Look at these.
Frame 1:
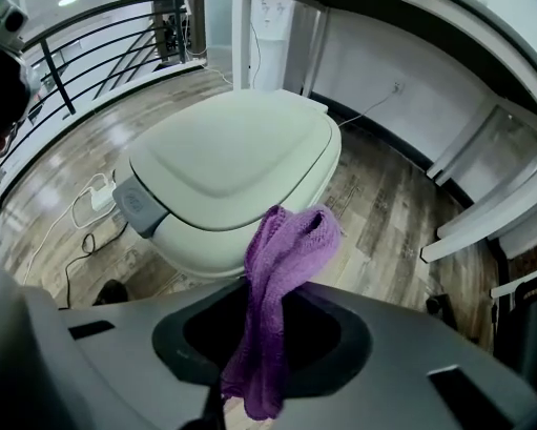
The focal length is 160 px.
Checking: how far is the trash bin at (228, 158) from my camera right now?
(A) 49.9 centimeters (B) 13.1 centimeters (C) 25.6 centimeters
(B) 13.1 centimeters
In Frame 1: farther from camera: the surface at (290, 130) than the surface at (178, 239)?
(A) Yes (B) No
(A) Yes
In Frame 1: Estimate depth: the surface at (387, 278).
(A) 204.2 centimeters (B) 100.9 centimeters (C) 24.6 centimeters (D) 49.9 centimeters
(D) 49.9 centimeters
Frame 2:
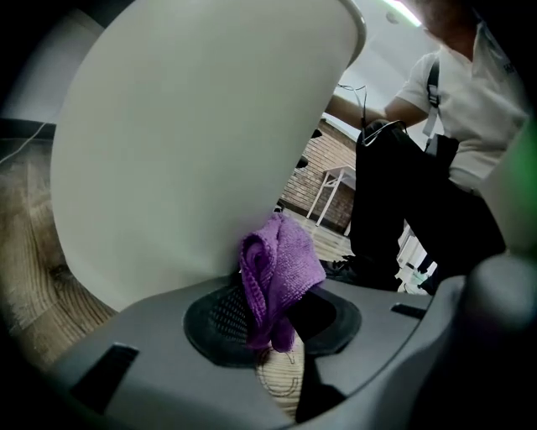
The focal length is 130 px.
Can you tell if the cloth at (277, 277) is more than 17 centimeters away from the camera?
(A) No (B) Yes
(A) No
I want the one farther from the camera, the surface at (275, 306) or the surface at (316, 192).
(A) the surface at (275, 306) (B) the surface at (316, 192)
(B) the surface at (316, 192)
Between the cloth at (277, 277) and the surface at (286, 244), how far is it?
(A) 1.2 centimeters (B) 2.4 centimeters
(B) 2.4 centimeters
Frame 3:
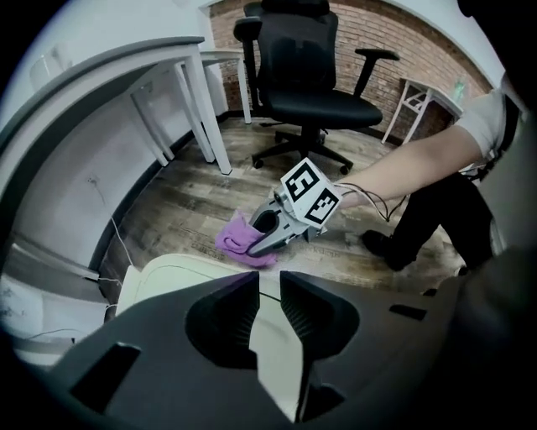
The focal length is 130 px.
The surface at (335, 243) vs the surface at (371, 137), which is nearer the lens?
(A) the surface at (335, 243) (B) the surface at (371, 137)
(A) the surface at (335, 243)
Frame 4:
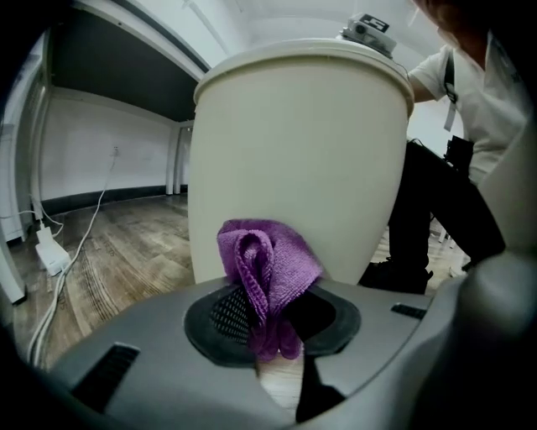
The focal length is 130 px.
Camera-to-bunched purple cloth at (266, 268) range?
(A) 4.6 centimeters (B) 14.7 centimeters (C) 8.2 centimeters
(C) 8.2 centimeters
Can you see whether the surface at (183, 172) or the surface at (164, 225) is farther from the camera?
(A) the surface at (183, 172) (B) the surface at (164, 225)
(A) the surface at (183, 172)
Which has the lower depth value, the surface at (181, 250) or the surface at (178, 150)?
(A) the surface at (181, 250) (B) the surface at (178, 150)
(A) the surface at (181, 250)
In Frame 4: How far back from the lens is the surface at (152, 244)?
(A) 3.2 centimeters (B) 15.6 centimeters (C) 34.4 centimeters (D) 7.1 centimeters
(C) 34.4 centimeters
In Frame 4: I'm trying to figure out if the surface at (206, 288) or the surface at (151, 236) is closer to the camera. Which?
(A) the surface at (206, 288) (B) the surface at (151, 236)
(A) the surface at (206, 288)
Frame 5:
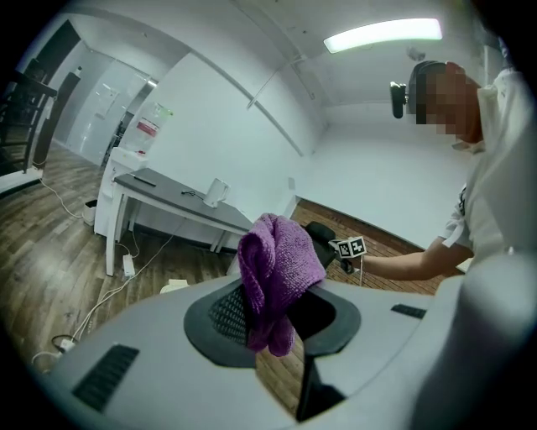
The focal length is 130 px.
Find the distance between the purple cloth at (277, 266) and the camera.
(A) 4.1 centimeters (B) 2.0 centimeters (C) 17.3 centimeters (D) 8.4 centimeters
(D) 8.4 centimeters
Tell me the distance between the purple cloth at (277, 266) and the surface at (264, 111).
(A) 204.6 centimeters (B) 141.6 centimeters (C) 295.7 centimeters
(A) 204.6 centimeters
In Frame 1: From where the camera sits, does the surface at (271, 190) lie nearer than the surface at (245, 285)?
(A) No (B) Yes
(A) No
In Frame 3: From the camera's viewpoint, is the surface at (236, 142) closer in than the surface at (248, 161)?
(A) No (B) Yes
(A) No
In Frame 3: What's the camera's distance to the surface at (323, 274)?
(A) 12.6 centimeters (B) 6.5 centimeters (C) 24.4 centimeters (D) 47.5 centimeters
(D) 47.5 centimeters
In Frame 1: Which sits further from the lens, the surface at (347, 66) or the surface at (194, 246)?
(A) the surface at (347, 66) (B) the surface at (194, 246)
(A) the surface at (347, 66)
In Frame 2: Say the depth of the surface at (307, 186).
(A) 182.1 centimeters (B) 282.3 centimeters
(A) 182.1 centimeters
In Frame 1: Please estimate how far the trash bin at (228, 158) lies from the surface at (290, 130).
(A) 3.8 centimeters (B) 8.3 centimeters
(B) 8.3 centimeters
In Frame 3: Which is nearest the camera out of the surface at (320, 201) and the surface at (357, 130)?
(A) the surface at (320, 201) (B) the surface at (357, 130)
(A) the surface at (320, 201)
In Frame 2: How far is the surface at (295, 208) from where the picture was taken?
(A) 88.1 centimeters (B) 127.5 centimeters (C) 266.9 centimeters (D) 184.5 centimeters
(D) 184.5 centimeters
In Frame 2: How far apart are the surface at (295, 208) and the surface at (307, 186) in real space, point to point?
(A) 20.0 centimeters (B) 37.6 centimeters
(B) 37.6 centimeters
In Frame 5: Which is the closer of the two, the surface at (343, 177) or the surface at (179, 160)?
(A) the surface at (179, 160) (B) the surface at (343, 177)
(A) the surface at (179, 160)
